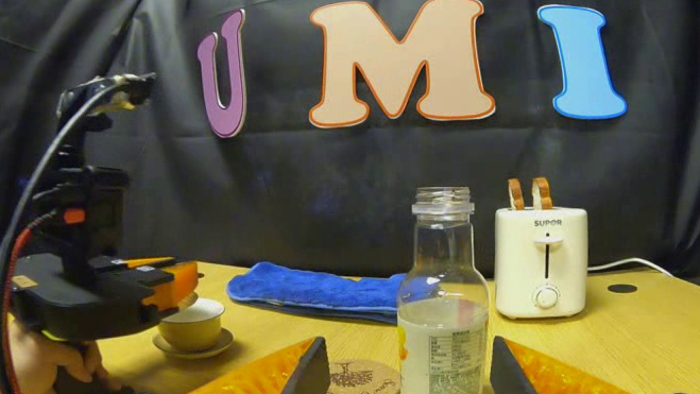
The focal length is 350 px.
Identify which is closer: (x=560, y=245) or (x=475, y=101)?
(x=560, y=245)

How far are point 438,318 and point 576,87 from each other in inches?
23.67

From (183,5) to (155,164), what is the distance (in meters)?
0.538

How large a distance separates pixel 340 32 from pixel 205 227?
593mm

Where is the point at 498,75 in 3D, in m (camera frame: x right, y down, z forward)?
(0.271, -0.264, 0.553)

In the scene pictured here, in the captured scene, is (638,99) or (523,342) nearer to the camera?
(523,342)

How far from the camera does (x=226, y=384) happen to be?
0.102 metres

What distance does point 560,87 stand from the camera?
524 millimetres

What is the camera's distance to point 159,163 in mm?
752

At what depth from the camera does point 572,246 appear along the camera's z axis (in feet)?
1.149

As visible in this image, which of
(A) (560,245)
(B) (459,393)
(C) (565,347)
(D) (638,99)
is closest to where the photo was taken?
(B) (459,393)

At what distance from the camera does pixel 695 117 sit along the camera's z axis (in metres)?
0.428

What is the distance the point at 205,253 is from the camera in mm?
793

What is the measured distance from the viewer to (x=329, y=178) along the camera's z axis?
664 mm

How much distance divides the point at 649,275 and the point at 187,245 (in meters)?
1.068

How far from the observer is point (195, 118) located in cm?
75.8

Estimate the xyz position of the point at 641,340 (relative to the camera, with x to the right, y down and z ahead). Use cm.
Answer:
(32.3, 19.5, 24.5)

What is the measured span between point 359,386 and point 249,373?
7.53 inches

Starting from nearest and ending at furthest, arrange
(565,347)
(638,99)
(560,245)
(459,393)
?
(459,393)
(565,347)
(560,245)
(638,99)

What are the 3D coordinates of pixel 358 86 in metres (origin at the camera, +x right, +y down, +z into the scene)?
(0.010, -0.242, 0.621)

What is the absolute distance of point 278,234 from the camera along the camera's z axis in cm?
73.7

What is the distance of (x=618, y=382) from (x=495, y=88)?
569 millimetres

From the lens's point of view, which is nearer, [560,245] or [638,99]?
[560,245]
